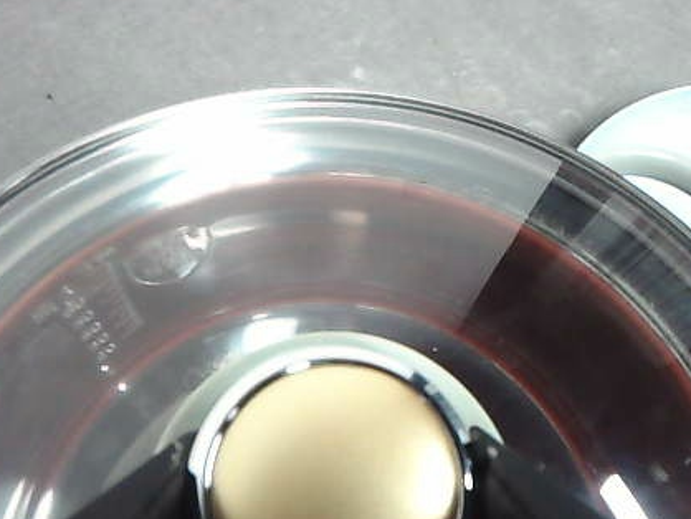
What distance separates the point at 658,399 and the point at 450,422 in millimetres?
117

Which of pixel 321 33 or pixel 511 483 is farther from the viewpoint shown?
pixel 321 33

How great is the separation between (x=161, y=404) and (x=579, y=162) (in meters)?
0.14

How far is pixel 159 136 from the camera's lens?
8.63 inches

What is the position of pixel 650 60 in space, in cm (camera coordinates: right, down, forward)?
(16.2, -10.5, 41.0)

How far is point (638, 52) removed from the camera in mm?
413

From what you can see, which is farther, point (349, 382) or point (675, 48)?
point (675, 48)

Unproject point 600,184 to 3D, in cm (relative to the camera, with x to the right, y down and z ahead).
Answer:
(7.2, -2.1, 21.4)

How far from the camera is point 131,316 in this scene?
0.22 m

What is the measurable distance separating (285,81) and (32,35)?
13.7 cm

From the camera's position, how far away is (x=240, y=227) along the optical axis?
226 millimetres

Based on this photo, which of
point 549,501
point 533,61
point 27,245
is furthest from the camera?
point 533,61

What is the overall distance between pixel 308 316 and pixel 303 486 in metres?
0.13

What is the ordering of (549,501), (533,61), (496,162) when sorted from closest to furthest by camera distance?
(549,501), (496,162), (533,61)

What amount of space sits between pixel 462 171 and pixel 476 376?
0.06 m

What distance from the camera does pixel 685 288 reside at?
205mm

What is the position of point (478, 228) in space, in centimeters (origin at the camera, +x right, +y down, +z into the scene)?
(4.0, -0.9, 22.5)

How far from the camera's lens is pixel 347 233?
9.09 inches

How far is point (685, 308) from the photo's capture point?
0.674ft

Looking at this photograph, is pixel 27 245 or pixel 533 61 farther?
pixel 533 61

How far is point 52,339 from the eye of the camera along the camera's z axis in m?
0.20

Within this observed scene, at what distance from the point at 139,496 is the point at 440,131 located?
0.15 m

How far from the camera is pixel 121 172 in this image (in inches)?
8.41
